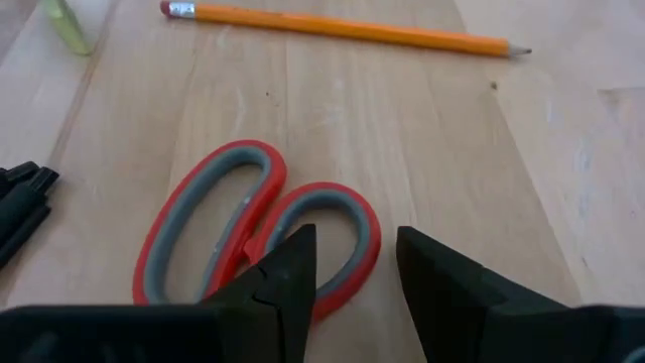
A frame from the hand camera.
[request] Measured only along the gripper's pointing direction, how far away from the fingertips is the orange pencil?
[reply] 2.0 inches
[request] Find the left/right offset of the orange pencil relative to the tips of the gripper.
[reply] 1.4 inches right
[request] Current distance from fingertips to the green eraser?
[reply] 5.4 inches
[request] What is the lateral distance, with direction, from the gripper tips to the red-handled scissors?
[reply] 1.4 inches left
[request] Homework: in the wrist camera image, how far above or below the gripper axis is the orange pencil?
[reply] 2.5 inches up
